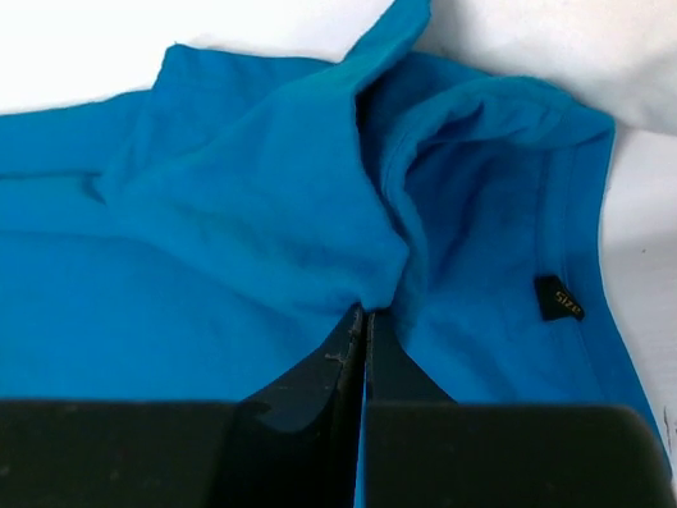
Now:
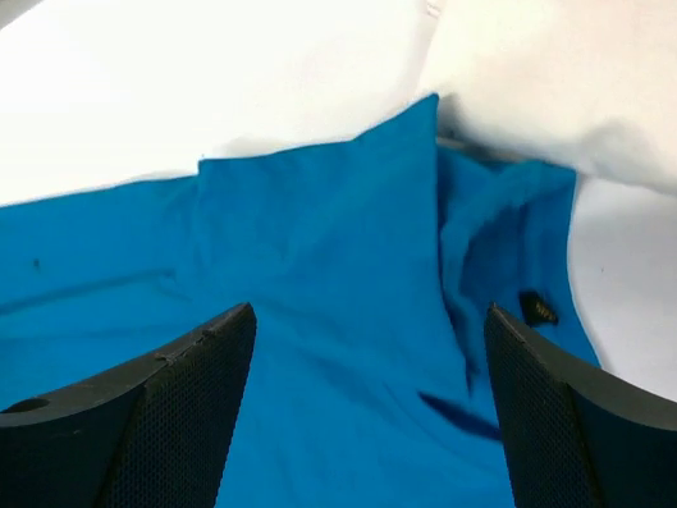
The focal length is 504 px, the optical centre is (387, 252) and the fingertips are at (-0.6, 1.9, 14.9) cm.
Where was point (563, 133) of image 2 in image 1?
[605, 65]
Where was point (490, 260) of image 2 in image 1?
[500, 230]
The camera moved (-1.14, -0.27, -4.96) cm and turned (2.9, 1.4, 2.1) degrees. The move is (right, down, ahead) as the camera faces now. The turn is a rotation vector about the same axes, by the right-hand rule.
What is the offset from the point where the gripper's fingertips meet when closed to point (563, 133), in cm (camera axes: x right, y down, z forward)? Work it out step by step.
Same point in image 1: (605, 65)
Lens distortion: small
Without the rotation = (605, 65) rotated by (-2.9, -1.4, -2.1) degrees = (581, 88)
Disparity in y = 88 - 133 = -45 px
Pixels from centre = 88 - 252 = -164 px
Depth = (focal length * move down - pixels from centre * move ahead) / disparity = (504 * (-0.27) - (-164) * (-4.96)) / (-45) = (-136.08 - 813.44) / (-45) = -949.52 / (-45) = 21.1 cm
Right of the camera = (x - centre x) * depth / focal length = (563 - 387) * 21.1 / 504 = 7.4 cm
Down from the camera = (y - centre y) * depth / focal length = (133 - 252) * 21.1 / 504 = -5.0 cm
Offset = (right, down, depth) - fingertips = (7.4, -5.0, 21.1) - (-0.6, 1.9, 14.9) = (8.0, -6.9, 6.2) cm
Is that point where the fingertips would close? no
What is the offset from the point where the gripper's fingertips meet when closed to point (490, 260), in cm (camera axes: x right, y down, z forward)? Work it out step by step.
Same point in image 1: (500, 230)
Lens distortion: small
Without the rotation = (500, 230) rotated by (-2.9, -1.4, -2.1) degrees = (487, 252)
Disparity in y = 252 - 260 = -8 px, too small to triangulate
Depth by eye ≈ 23.7 cm
Right of the camera = (x - centre x) * depth / focal length = (490 - 387) * 23.7 / 504 = 4.8 cm
Down from the camera = (y - centre y) * depth / focal length = (260 - 252) * 23.7 / 504 = 0.4 cm
Offset = (right, down, depth) - fingertips = (4.8, 0.4, 23.7) - (-0.6, 1.9, 14.9) = (5.4, -1.5, 8.8) cm
Is that point where the fingertips would close? no
